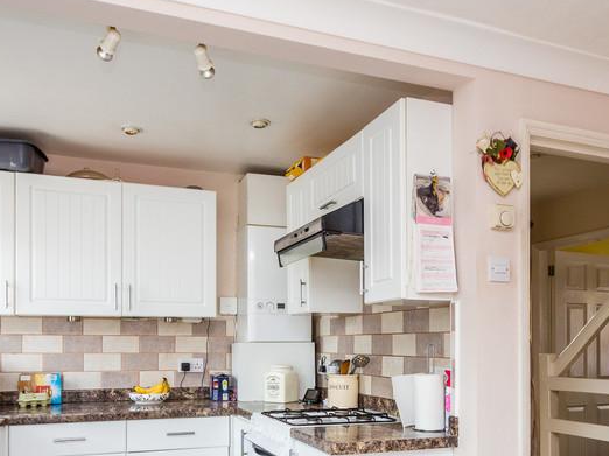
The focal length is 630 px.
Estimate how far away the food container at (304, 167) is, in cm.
342.6
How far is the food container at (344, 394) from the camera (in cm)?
324.8
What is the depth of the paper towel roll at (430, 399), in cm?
245.3
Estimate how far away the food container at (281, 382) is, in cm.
362.9
